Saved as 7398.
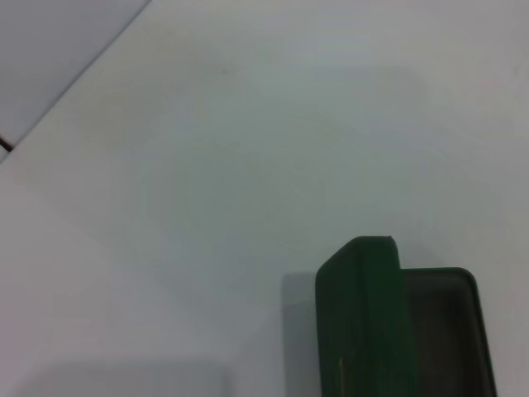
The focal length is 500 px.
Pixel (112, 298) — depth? 278 mm
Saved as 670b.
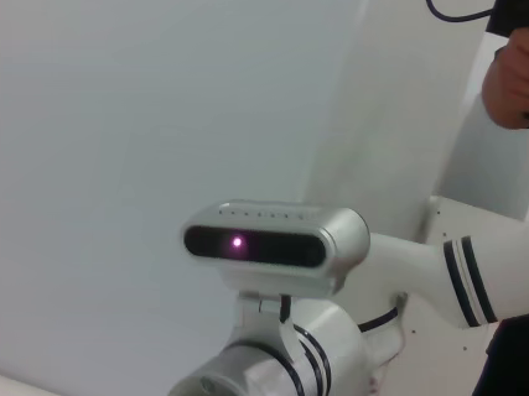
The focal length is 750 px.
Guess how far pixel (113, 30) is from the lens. 733 mm
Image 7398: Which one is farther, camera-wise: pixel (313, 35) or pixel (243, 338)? pixel (313, 35)
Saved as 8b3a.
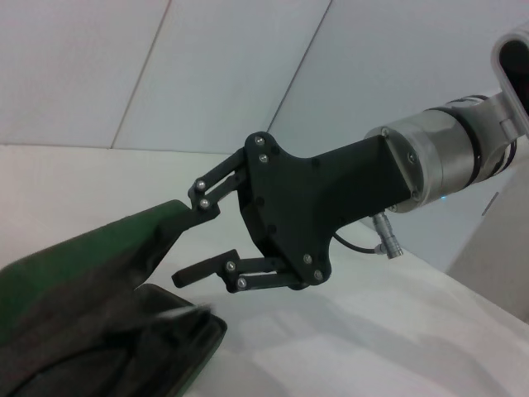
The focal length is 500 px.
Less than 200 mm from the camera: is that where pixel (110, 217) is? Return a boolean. false
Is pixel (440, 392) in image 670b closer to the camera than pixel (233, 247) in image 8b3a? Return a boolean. false
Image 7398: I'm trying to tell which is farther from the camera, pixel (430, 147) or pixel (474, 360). pixel (430, 147)
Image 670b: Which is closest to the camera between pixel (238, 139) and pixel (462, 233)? pixel (238, 139)
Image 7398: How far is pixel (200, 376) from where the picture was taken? 259 mm
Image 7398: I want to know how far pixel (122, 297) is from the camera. 278 mm
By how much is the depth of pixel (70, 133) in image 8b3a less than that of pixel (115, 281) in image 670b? 223 mm
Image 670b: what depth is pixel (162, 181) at 736 mm
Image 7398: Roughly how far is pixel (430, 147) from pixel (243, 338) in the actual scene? 153 mm
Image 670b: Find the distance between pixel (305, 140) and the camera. 737 mm
